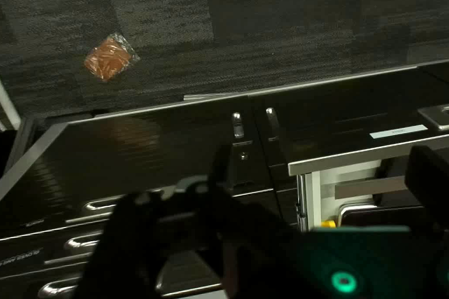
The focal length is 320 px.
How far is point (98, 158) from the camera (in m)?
0.851
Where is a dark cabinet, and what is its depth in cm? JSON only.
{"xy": [178, 146], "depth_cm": 85.8}
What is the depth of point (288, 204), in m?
0.596
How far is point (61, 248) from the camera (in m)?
0.564
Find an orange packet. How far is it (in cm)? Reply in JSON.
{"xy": [111, 58], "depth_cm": 120.0}
